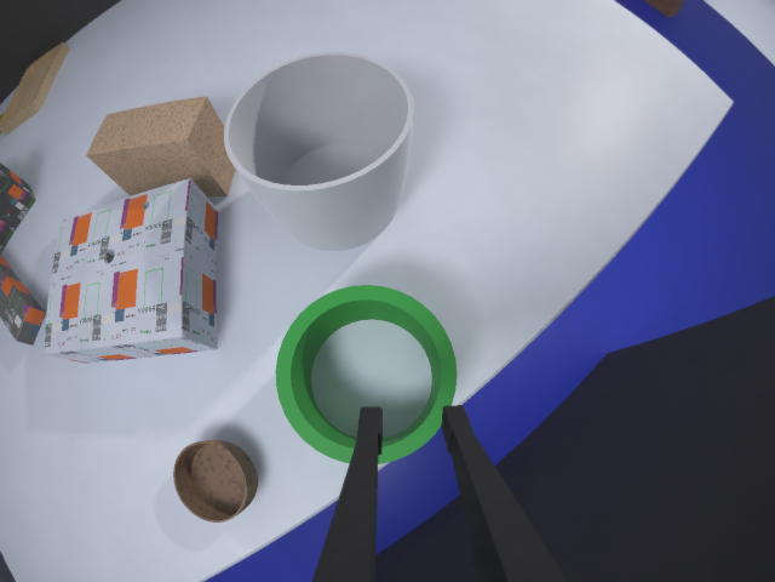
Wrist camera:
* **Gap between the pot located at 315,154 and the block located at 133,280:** 4.4 cm
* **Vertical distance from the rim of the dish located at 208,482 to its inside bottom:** 1.9 cm
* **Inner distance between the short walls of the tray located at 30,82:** 16.2 cm
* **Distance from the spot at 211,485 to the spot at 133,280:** 14.3 cm
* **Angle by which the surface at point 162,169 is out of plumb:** 0°
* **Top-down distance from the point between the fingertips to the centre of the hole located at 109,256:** 22.0 cm
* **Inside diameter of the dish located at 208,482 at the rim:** 5.0 cm
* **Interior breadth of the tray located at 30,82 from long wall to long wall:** 9.3 cm
